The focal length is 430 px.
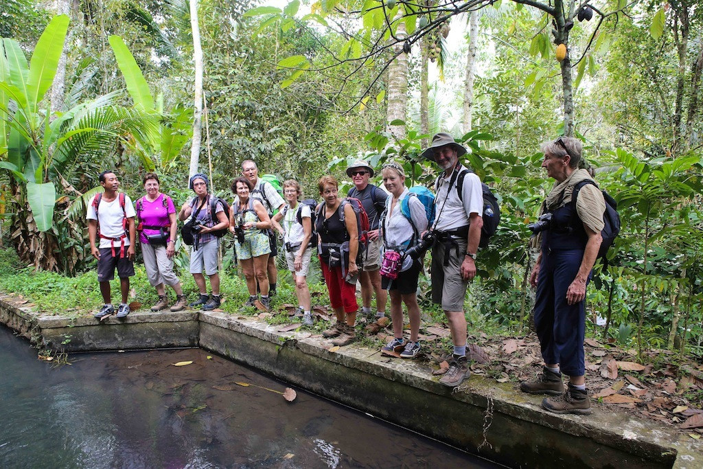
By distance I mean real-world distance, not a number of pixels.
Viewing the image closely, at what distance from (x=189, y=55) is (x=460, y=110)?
1630 cm

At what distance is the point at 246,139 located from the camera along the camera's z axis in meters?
9.44

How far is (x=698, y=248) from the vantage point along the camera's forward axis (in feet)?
10.5

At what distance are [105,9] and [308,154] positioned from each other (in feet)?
21.7

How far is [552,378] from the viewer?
2936mm

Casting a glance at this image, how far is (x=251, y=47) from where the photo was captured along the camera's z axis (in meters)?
10.0

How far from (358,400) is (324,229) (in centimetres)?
160

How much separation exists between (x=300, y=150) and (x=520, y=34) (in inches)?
327

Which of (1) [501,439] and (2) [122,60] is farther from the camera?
(2) [122,60]

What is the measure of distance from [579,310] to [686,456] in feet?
2.88

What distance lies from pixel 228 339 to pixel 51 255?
14.2 ft

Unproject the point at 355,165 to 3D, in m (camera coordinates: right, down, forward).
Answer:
(0.04, -0.70, 4.38)

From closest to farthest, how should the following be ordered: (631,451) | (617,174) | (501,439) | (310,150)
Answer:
(631,451) → (501,439) → (617,174) → (310,150)

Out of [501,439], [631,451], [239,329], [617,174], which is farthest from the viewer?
[239,329]

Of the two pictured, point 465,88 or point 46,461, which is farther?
point 465,88

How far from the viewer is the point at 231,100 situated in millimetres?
9273

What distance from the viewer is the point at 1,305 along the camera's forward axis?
6324 mm

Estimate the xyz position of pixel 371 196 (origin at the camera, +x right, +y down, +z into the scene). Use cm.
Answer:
(21, -41, 463)

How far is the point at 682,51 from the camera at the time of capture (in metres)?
6.84

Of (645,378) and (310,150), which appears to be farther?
(310,150)

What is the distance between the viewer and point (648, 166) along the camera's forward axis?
3.18 meters

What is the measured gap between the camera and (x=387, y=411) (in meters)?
3.56

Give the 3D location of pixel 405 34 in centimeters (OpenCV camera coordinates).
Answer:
(85, -314, 677)
